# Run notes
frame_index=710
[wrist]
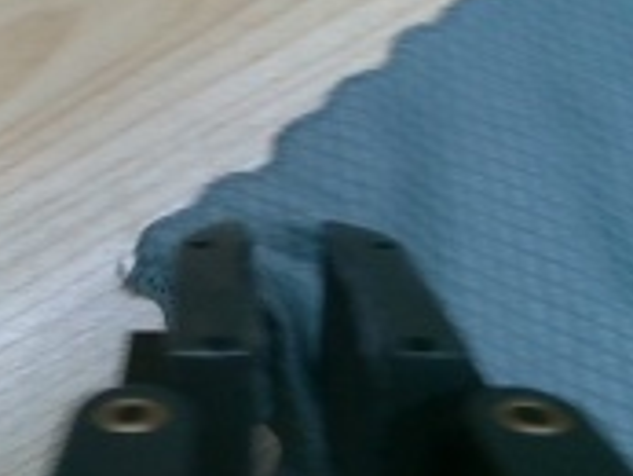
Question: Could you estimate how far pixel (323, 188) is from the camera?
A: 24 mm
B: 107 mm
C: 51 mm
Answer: B

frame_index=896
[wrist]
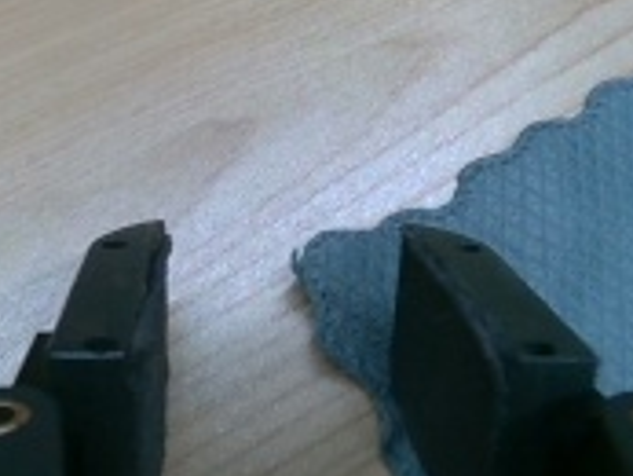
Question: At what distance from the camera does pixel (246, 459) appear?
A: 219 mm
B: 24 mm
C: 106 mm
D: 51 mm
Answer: C

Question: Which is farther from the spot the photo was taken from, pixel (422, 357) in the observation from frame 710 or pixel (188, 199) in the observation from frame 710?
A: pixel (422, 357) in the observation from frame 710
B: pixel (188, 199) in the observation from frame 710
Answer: B

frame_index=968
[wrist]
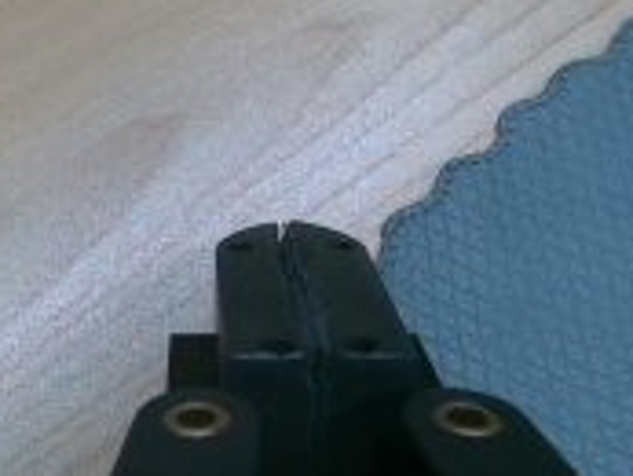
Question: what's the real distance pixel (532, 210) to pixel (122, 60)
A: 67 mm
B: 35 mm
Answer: A

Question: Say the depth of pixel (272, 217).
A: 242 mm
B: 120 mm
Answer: B

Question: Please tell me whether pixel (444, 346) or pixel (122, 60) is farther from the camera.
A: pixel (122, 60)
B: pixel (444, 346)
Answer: A

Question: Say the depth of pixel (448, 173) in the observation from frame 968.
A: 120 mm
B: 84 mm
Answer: A

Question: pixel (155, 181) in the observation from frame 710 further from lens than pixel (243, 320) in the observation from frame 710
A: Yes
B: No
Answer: A

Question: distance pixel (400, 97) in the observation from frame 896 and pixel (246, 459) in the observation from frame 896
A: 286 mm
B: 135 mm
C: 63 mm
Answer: C

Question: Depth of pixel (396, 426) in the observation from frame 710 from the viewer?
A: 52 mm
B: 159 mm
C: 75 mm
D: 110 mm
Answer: C

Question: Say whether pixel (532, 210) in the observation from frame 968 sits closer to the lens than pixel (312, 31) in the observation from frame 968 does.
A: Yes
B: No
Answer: A

